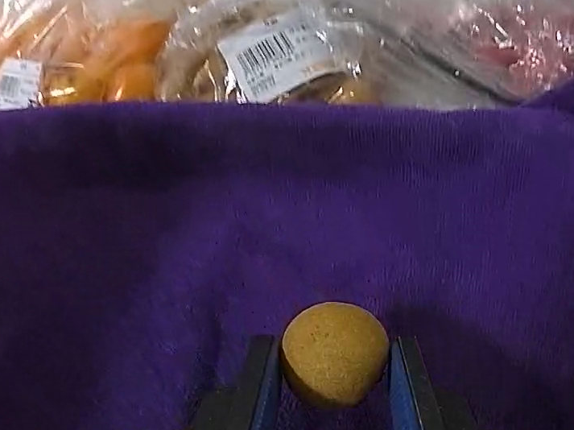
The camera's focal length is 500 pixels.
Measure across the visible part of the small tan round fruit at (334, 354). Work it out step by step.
Real size ≈ 2.6 cm
Edges: (334, 302), (334, 408)
Size in pixels = 408 − 302 = 106 px
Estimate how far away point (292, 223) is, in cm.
18.0
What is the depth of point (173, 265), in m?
0.174
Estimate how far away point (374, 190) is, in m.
0.179
